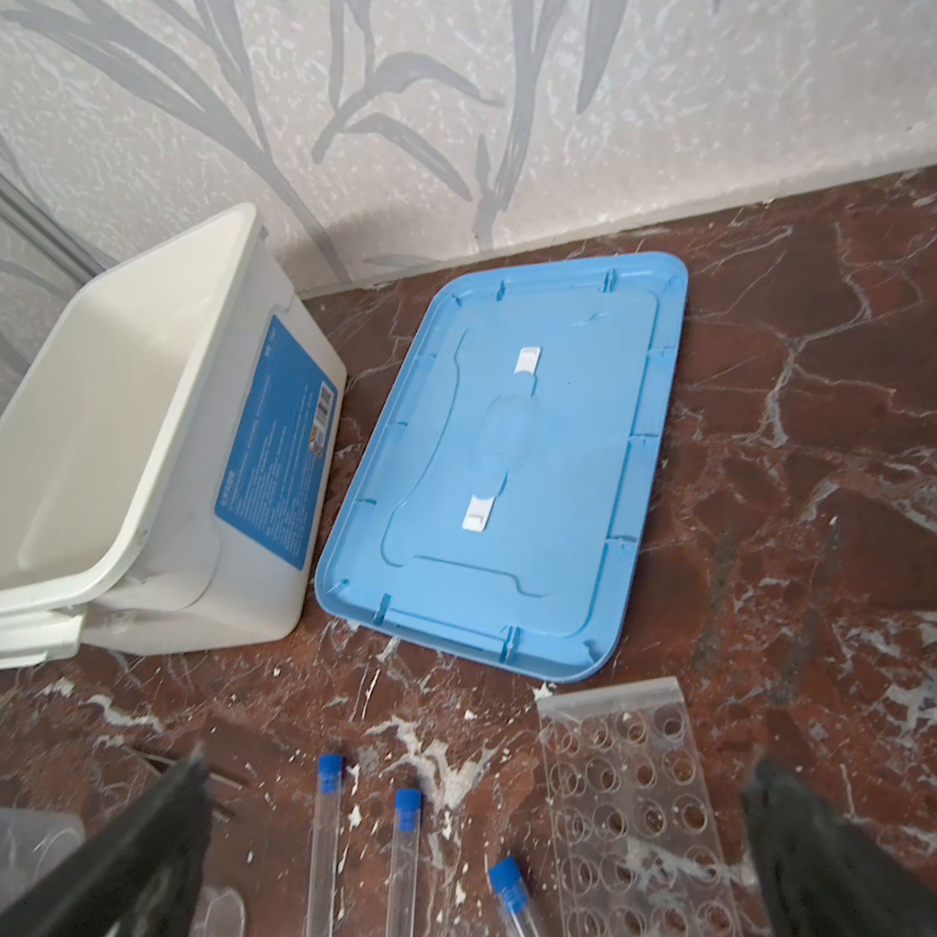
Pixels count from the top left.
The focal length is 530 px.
Relative to the gripper, the tubes located at x=404, y=852 is on the left.
Relative to the gripper, the rack located at x=634, y=810 is on the right.
The approach depth from the fingertips to the tubes located at x=404, y=852 is about 0.13m.
